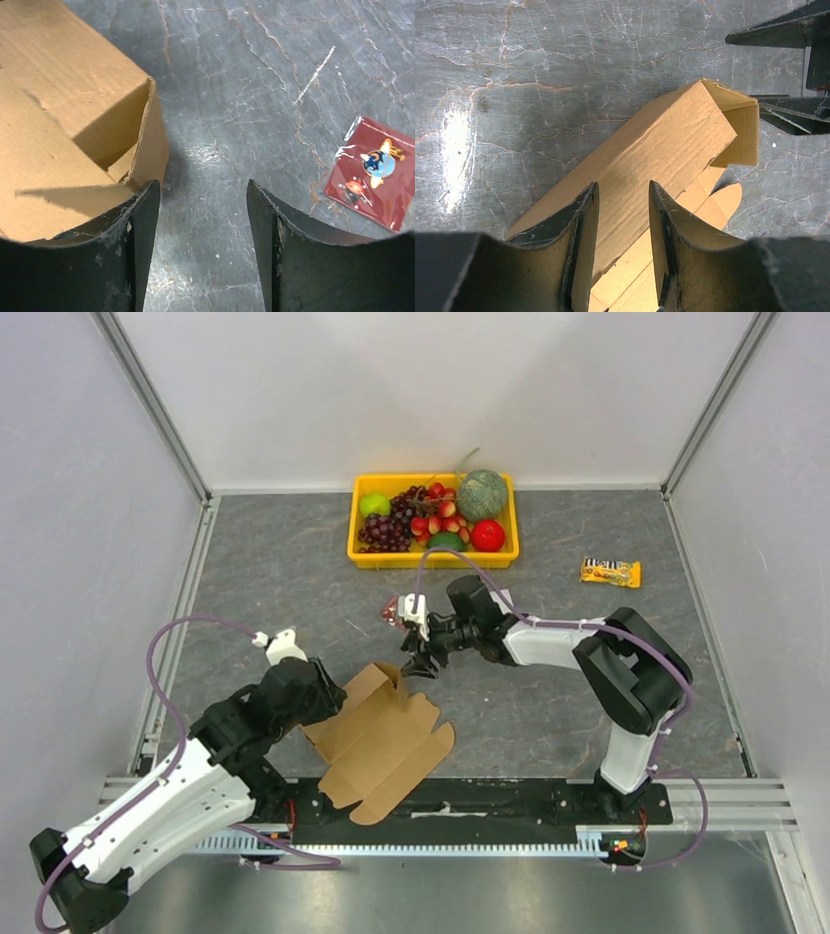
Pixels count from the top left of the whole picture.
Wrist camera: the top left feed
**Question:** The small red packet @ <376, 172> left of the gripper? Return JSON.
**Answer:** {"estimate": false}

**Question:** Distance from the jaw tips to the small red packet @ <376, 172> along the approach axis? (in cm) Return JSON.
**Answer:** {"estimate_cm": 3.0}

